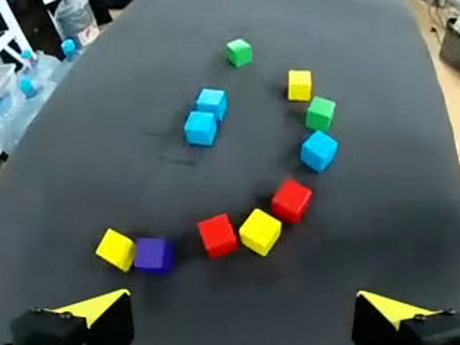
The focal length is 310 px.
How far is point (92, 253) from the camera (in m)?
0.317
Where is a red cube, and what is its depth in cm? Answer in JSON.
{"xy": [219, 239], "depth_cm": 28.8}
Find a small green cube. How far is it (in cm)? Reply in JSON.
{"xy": [320, 111], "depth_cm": 36.2}
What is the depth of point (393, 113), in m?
0.395
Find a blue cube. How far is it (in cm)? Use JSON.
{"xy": [320, 148], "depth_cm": 33.4}
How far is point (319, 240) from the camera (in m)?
0.311
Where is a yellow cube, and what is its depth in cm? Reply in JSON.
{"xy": [262, 228], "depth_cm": 29.0}
